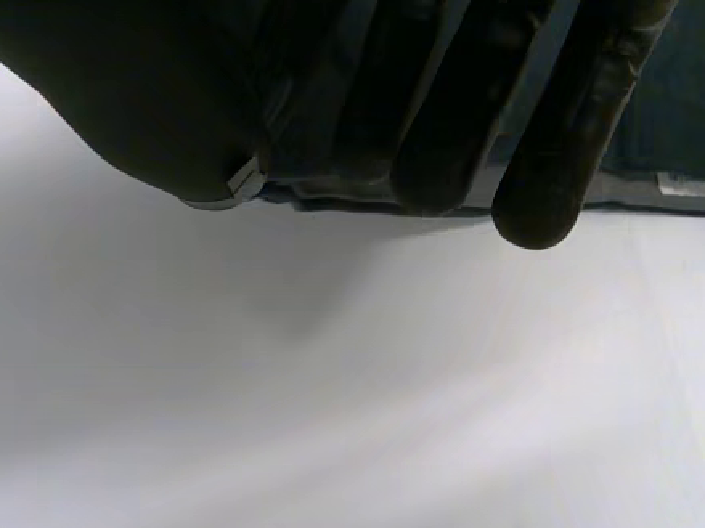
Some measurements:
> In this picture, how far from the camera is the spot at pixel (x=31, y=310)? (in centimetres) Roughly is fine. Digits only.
22
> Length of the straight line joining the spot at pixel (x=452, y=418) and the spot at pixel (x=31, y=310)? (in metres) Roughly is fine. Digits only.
0.16
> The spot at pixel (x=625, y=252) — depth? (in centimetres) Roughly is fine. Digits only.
30
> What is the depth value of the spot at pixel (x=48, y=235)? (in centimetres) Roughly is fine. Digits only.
22
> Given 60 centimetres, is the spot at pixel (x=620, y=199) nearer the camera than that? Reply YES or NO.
YES
